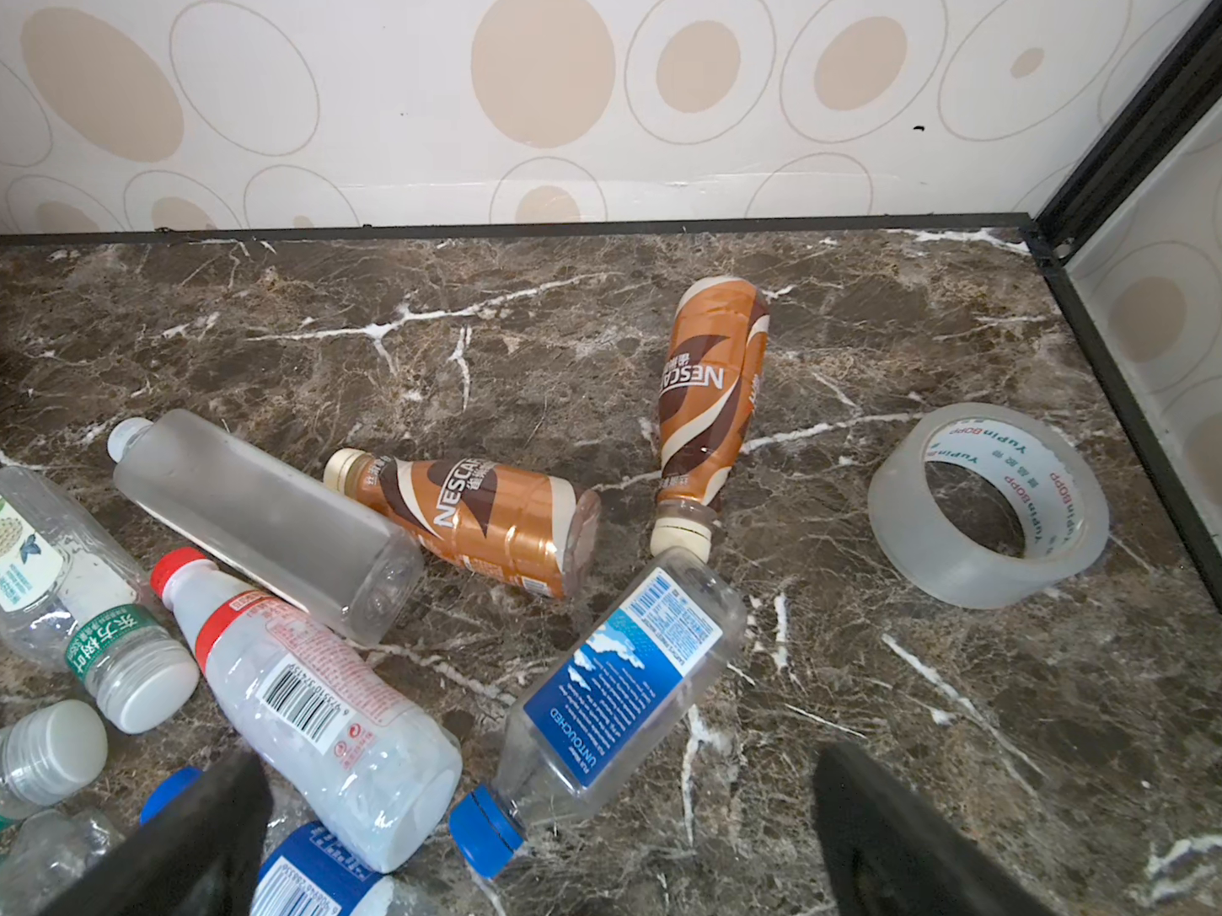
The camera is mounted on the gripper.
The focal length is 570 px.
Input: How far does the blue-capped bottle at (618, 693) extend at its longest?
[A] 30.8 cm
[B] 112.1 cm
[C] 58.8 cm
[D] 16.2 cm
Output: D
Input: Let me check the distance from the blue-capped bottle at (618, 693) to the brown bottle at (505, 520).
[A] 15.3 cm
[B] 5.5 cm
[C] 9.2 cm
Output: C
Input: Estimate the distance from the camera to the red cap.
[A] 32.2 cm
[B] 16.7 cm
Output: A
